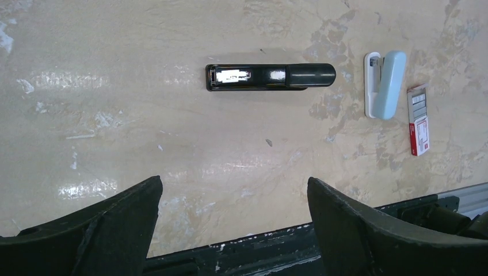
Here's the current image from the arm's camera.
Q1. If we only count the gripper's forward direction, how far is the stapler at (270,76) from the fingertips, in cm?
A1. ~16.0 cm

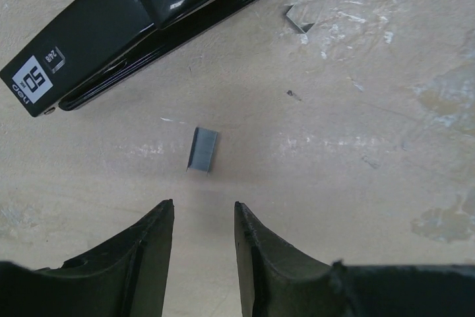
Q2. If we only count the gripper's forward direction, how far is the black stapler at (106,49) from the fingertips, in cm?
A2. ~1.9 cm

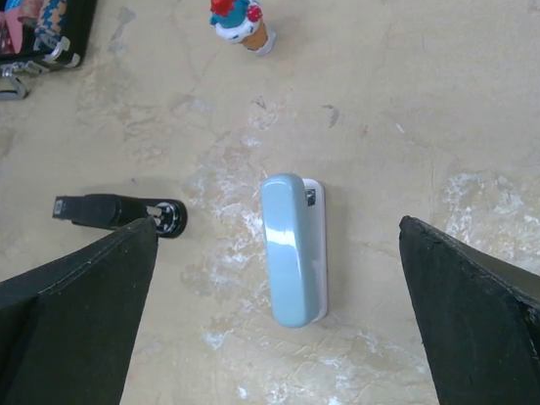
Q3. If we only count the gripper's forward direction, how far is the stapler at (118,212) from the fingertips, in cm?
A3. ~13.0 cm

